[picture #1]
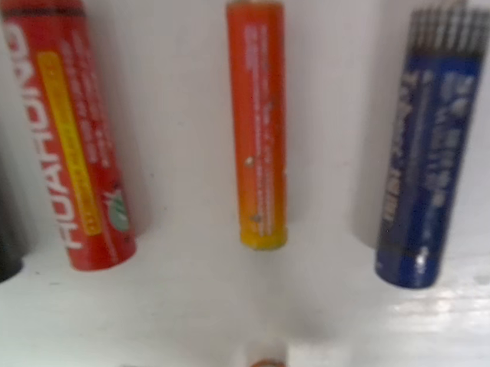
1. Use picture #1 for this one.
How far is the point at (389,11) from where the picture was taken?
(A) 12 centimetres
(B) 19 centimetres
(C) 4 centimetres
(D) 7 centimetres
(D) 7 centimetres
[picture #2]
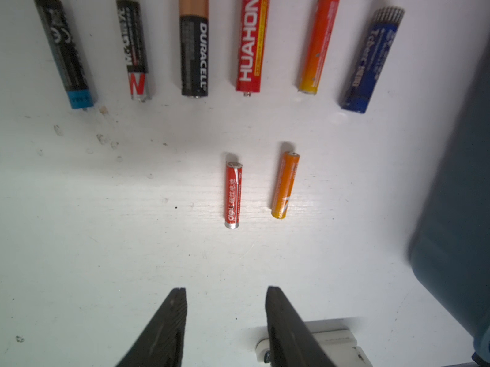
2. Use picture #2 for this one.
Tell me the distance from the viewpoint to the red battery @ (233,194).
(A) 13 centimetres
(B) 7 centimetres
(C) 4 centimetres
(A) 13 centimetres
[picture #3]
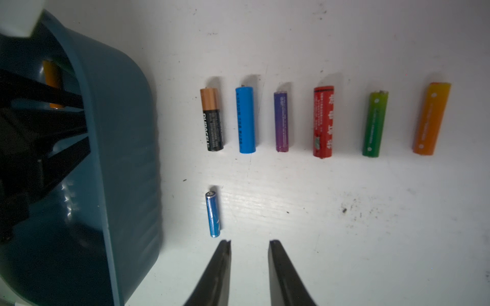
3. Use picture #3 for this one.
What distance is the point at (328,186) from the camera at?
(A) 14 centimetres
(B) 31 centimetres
(A) 14 centimetres
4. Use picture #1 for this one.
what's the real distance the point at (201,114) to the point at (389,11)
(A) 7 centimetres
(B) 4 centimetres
(B) 4 centimetres
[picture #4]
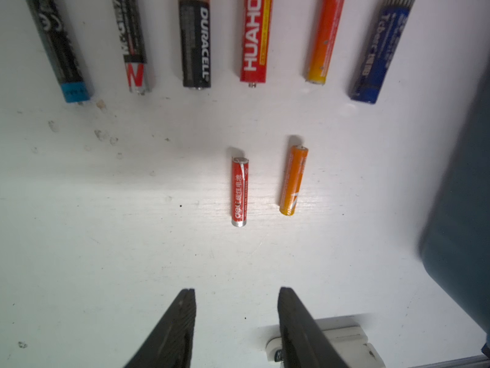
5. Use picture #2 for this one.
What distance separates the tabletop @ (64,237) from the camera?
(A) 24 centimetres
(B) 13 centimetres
(B) 13 centimetres
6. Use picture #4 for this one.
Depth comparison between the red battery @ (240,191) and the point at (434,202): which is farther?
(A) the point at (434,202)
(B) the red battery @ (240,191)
(A) the point at (434,202)
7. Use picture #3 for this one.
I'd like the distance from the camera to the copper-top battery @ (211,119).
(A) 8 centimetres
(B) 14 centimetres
(B) 14 centimetres
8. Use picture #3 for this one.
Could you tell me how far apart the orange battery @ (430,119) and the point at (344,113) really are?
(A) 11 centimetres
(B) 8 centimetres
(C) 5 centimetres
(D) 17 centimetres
(C) 5 centimetres
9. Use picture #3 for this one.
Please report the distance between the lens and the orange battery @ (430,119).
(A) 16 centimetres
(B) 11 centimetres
(B) 11 centimetres
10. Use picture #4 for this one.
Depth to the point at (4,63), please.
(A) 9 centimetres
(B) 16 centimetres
(A) 9 centimetres
